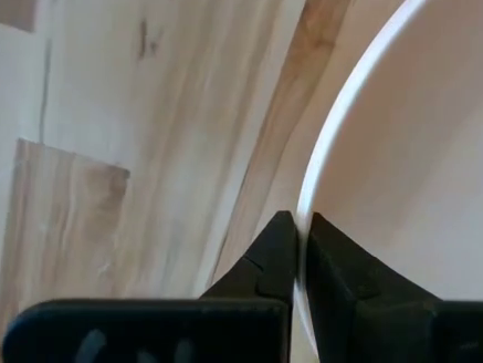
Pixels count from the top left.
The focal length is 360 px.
Prompt: what correction lines the end effector up with the off-white plate located at column 463, row 173? horizontal and vertical
A) 5.5 centimetres left / 1.3 centimetres up
B) 5.5 centimetres right / 1.3 centimetres up
Response: B

Prompt: From the tips of the fingers, how far forward along the approach axis is the off-white plate located at column 463, row 173 in cm?
Response: 1.4 centimetres

